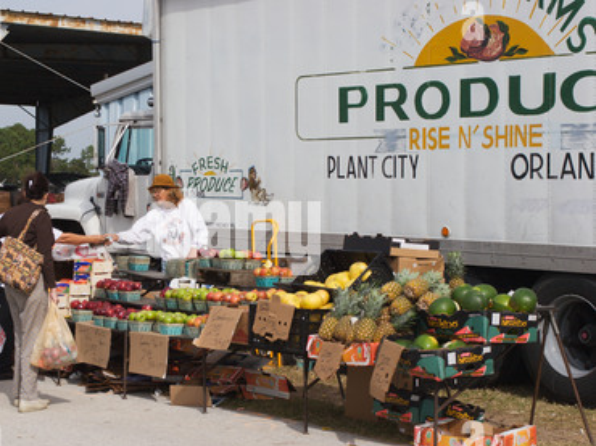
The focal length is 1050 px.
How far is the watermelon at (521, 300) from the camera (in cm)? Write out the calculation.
Edge pixels: (509, 300), (537, 300)
Actual span: about 20.3 cm
Span in the image = 537 - 509 = 28 px
Distance = focal length * actual span / span in the image = 1050 * 20.3 / 28 = 761.2 cm
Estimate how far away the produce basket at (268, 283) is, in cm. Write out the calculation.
Edge pixels: (255, 282), (278, 281)
Actual span: about 21.5 cm
Span in the image = sqrt((278 - 255)^2 + (282 - 281)^2) = 23 px
Distance = focal length * actual span / span in the image = 1050 * 21.5 / 23 = 981.5 cm
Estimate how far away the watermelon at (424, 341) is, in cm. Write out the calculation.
Edge pixels: (413, 343), (439, 343)
Actual span: about 18.0 cm
Span in the image = 439 - 413 = 26 px
Distance = focal length * actual span / span in the image = 1050 * 18.0 / 26 = 726.9 cm
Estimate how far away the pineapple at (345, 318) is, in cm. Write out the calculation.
Edge pixels: (348, 289), (345, 343)
Actual span: about 39.5 cm
Span in the image = sqrt((348 - 345)^2 + (343 - 289)^2) = 54 px
Distance = focal length * actual span / span in the image = 1050 * 39.5 / 54 = 768.1 cm
